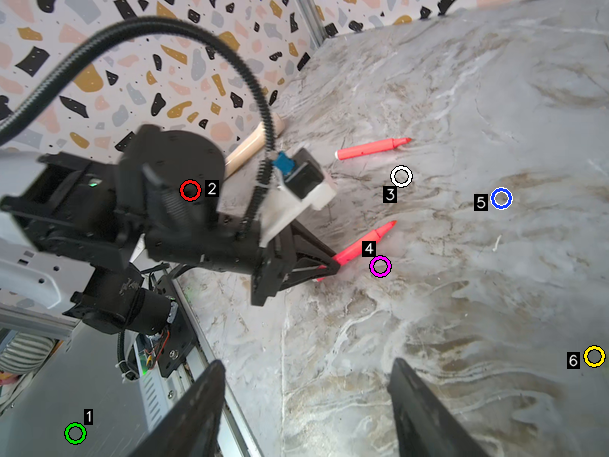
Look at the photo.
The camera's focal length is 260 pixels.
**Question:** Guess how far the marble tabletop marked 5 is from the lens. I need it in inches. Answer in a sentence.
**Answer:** I'd say 10.8 inches.

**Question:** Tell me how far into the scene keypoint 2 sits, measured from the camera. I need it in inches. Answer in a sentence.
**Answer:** It's roughly 7.1 inches from the lens.

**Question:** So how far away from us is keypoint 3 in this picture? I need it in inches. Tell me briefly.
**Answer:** 14.0 inches or so.

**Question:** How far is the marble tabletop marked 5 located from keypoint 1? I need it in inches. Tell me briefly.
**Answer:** approx 28.1 inches

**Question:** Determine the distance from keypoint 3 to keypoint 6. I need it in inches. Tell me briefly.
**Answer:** Estimated: 9.6 inches.

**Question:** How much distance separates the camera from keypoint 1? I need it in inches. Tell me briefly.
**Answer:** 17.2 inches or so.

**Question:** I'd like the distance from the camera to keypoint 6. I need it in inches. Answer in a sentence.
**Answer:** It's roughly 7.3 inches from the lens.

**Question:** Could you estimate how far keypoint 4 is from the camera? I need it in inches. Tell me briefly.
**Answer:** Roughly 12.1 inches from the viewpoint.

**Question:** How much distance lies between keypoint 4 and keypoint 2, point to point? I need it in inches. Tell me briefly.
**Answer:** roughly 8.8 inches

